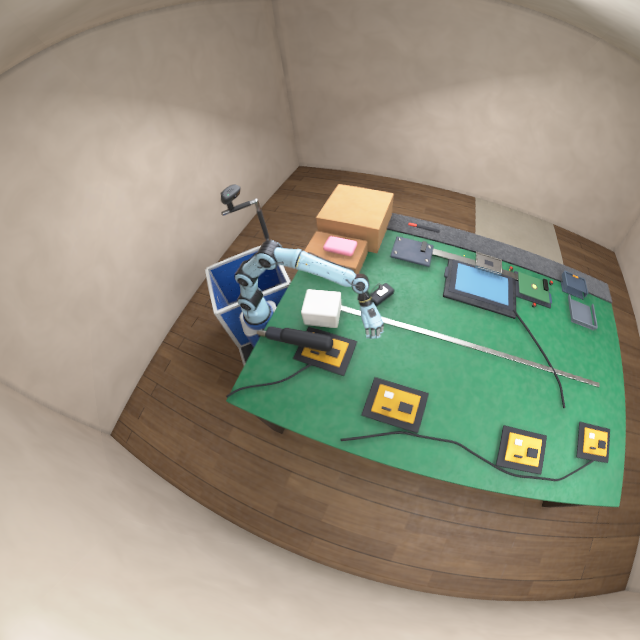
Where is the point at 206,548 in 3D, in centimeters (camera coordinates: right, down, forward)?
(-56.7, 114.2, 106.8)

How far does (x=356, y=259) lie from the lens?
1.792m

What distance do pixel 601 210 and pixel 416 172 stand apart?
9.107ft

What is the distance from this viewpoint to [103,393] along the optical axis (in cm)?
200.1

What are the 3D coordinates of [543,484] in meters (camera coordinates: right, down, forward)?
(1.168, 0.860, 1.037)

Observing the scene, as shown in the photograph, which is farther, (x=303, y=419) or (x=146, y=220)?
(x=146, y=220)

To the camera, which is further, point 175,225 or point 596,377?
point 175,225

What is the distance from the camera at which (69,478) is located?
33.73 inches

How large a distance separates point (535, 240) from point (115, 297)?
14.957 ft

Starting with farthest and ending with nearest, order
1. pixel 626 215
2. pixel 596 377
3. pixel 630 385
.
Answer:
pixel 626 215
pixel 630 385
pixel 596 377

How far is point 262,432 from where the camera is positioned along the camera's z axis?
2082mm

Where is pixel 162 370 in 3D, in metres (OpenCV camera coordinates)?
(-1.480, 0.475, 2.445)

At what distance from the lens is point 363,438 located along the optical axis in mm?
1319

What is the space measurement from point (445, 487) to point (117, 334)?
2.843 meters

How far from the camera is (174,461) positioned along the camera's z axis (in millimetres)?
1980

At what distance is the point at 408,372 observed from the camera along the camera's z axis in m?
1.488

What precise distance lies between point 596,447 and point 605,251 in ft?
11.698

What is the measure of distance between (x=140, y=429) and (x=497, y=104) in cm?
499.0

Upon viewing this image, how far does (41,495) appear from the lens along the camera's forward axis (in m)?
0.571

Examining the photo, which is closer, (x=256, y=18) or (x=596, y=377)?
(x=596, y=377)

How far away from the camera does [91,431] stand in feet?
5.888

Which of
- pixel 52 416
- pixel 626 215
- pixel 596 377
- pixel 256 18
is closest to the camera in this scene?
pixel 596 377

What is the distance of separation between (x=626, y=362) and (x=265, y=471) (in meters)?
3.802
